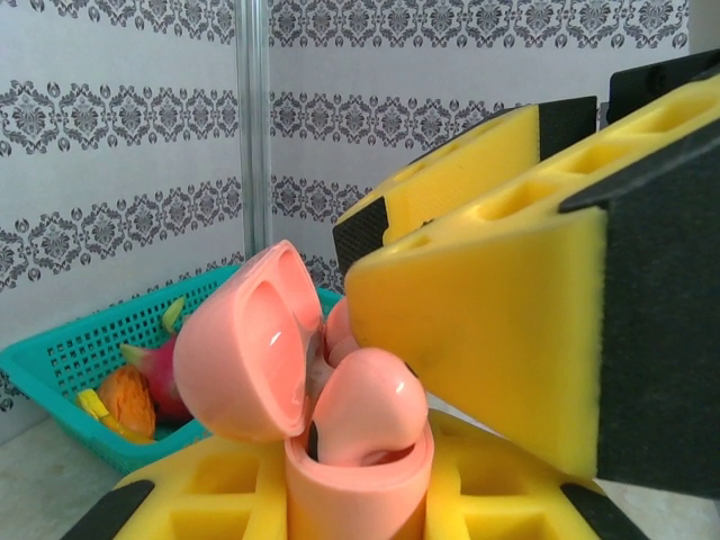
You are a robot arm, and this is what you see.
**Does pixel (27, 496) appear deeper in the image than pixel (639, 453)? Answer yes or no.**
yes

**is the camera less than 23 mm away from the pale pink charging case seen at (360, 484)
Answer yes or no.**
no

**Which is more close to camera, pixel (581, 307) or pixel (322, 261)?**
pixel (581, 307)

